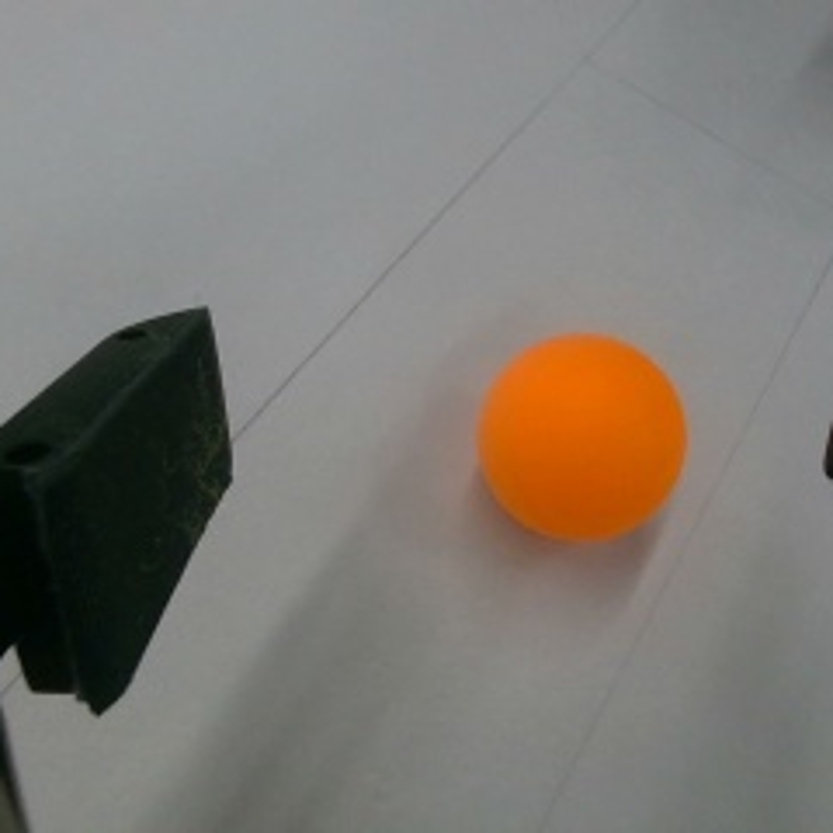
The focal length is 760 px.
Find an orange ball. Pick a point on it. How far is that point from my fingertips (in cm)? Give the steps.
Where the fingertips would meet: pixel (515, 384), depth ~ 10.8 cm
Orange ball: pixel (581, 428), depth ~ 13.1 cm
Forward = object depth - fingertip depth = 13.1 - 10.8 = 2.3 cm
Right of the fingertips ~ 1.2 cm
Down from the fingertips ~ 0.7 cm
Distance = sqrt(forward**2 + right**2 + down**2) = sqrt(2.3**2 + 1.2**2 + 0.7**2) = 2.7 cm
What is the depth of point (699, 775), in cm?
14.3
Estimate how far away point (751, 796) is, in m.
0.14
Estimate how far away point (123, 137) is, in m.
0.19
